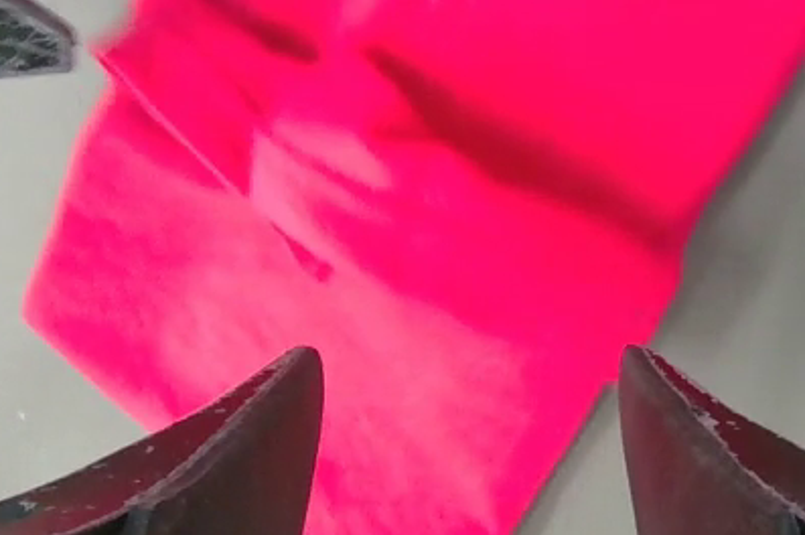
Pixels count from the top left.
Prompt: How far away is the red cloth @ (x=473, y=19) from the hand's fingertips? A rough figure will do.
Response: 4 in

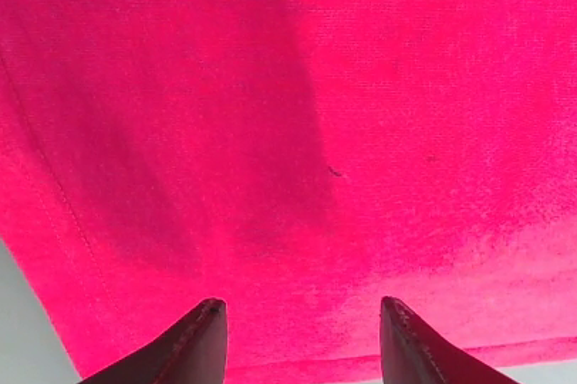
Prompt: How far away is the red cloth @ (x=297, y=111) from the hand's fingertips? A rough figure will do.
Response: 2 in

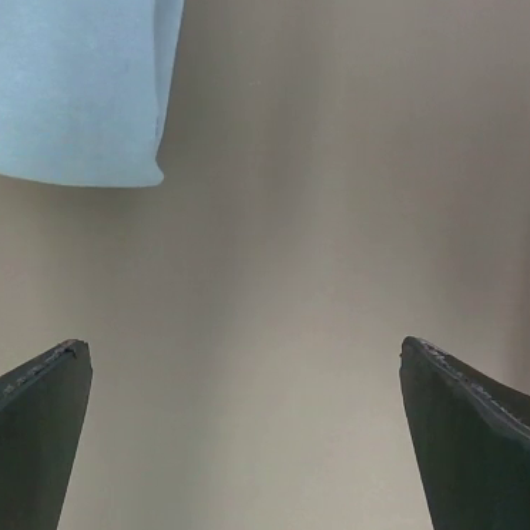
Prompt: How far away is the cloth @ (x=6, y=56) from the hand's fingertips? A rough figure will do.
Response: 7 in

